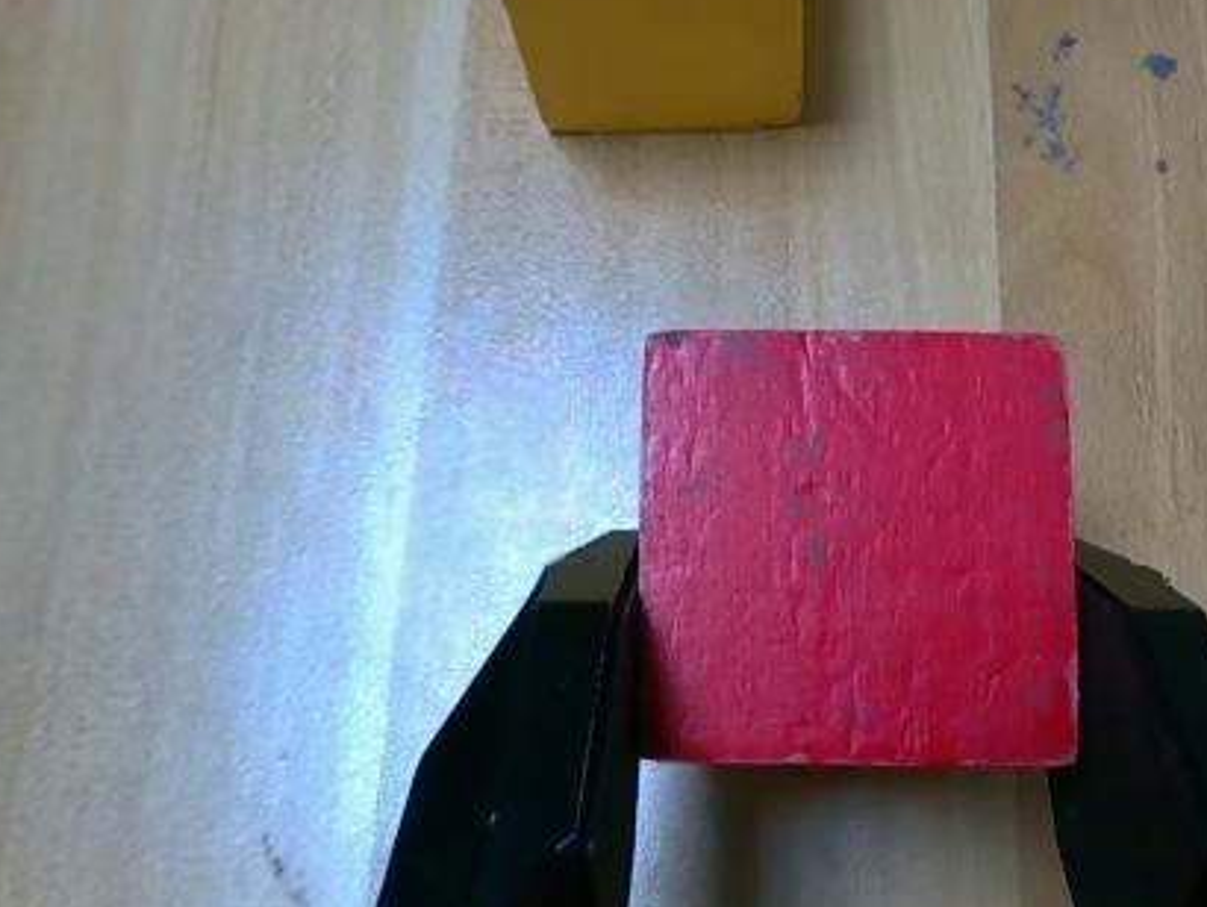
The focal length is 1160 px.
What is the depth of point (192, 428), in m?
0.17
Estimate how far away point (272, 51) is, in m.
0.18
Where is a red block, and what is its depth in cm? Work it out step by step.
Location: (855, 490)
Endpoints: (643, 549), (1073, 549)
Span in the image = 1073 − 643 = 430 px
Actual span ≈ 3.9 cm
Distance = focal length × actual span ÷ span in the image = 1160 × 3.9 ÷ 430 = 10.5 cm
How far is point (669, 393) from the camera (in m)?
0.11
